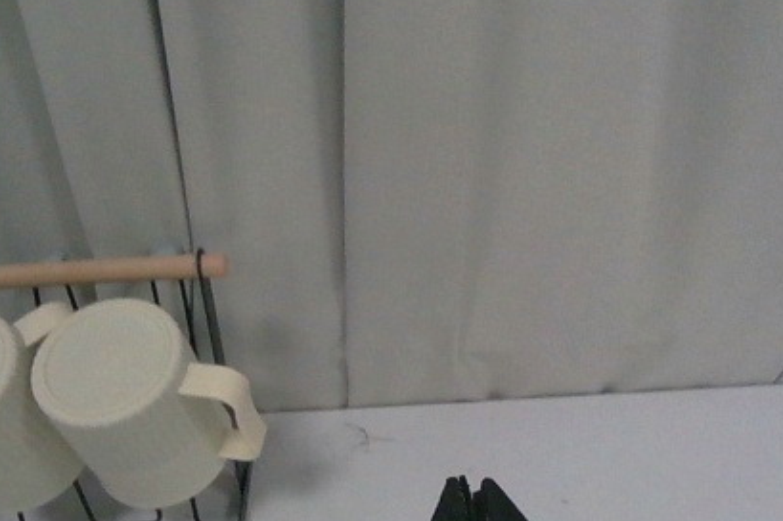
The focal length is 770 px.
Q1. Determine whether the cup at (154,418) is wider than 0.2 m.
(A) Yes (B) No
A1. (B) No

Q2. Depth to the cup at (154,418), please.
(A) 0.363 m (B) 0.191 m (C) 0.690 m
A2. (A) 0.363 m

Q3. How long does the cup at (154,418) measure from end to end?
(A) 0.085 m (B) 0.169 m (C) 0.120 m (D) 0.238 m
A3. (C) 0.120 m

